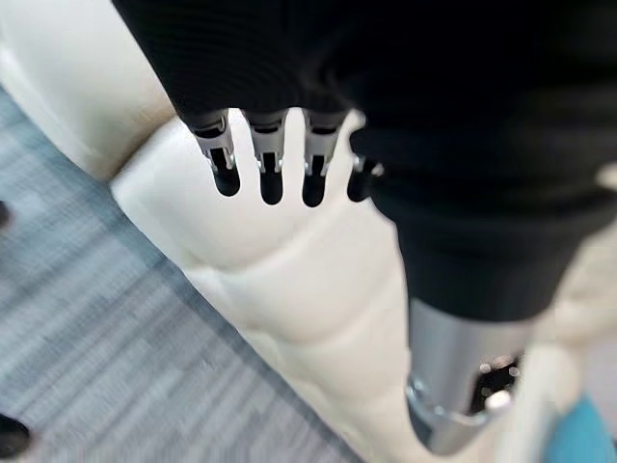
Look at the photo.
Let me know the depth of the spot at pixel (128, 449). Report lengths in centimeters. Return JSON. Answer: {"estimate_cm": 59.9}
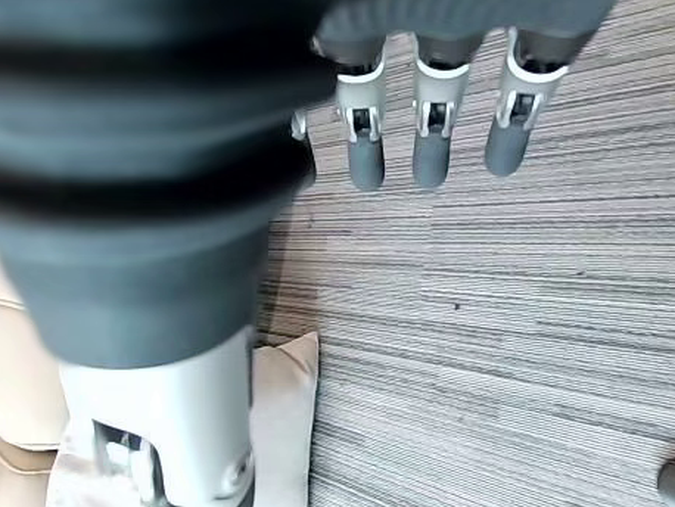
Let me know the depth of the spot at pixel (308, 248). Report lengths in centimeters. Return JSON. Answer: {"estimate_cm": 90.8}
